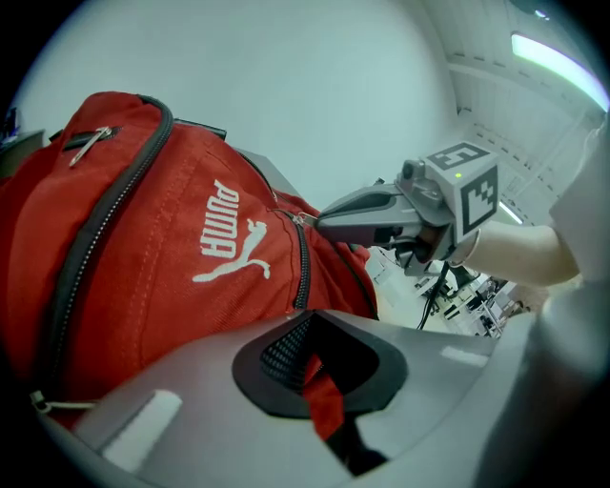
whether the spot at (364,177) is farther from the viewer than the spot at (371,230)

Yes.

What's the z-distance of the spot at (184,221) from the camera? I need it in cm.

6.6 centimetres.

Distance of the spot at (371,230) relative to the spot at (361,214)? I need it in cm.

1.9 centimetres.

How far apart are the spot at (184,221) and the spot at (364,177) in real space, point to point? I need it in cm.

152.5 centimetres.

How far into the scene is the spot at (435,234), counting from the camera? I need it in cm.

11.1 centimetres.

how far away is the spot at (223,239) from the camera in this shot
I need it in cm.

8.7 centimetres.

